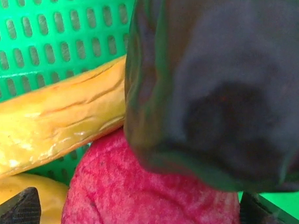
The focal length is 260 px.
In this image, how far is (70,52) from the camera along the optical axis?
0.11 m

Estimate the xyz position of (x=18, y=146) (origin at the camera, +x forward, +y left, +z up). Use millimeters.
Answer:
(101, 53, -14)

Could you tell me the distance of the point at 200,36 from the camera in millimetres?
61

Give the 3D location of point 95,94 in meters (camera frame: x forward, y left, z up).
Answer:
(0.103, 0.022, 0.007)

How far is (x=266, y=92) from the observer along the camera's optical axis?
0.06 metres

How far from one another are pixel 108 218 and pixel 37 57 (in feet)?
0.25

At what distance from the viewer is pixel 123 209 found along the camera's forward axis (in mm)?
78

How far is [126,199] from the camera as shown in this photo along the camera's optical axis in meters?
0.08

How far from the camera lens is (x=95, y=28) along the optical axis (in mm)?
112

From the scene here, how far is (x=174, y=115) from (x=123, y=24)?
0.06 meters

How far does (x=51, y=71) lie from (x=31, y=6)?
2.8 cm

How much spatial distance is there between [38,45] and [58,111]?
0.112ft

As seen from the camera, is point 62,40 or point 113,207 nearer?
point 113,207

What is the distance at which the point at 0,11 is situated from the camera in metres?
0.11

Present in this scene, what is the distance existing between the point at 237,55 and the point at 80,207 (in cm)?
6.6

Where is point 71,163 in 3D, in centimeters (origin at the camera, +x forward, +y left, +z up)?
(12.9, 3.9, -2.6)

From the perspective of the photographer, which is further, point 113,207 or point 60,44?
point 60,44

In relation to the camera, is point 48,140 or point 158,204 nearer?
point 158,204

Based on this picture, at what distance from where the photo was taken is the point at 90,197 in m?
0.08

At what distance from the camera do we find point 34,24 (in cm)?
11.0
